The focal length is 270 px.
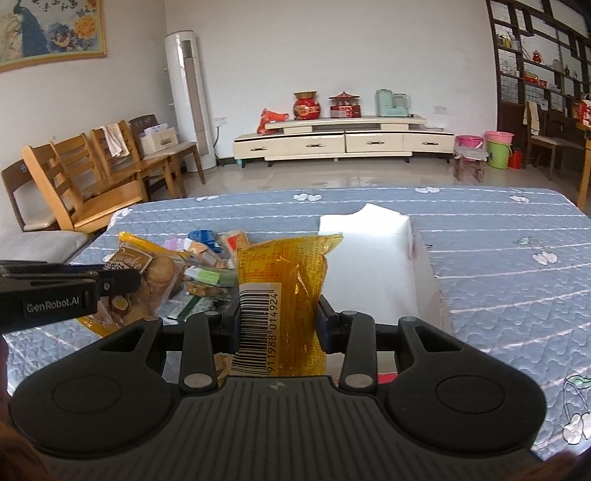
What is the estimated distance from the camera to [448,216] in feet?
1.461

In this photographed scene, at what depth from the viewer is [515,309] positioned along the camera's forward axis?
0.237 metres

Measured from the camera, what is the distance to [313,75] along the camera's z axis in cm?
227.2

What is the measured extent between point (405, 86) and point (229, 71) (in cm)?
172.2

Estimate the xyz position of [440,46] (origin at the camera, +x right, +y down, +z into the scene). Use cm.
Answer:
(133.6, -165.4, 168.7)

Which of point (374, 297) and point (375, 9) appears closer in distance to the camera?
point (374, 297)

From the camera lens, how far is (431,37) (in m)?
1.676

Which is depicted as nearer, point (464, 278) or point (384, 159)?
point (464, 278)

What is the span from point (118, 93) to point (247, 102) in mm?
1305

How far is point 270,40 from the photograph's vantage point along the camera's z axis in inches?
86.03

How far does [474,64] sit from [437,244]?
8.090 feet

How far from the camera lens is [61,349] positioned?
264 mm

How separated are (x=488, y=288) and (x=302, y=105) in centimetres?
258.5

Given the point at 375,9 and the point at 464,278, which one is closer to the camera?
the point at 464,278

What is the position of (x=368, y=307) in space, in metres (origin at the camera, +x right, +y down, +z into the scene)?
(0.091, 0.077, 0.293)

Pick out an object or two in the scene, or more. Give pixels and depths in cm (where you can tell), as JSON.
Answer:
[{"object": "yellow snack packet", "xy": [286, 281]}, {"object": "white open box", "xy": [373, 259], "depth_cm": 36.7}, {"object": "table", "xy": [499, 241], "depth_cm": 35.6}]

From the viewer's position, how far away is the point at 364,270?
0.351 metres

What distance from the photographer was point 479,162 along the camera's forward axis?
156.1 centimetres
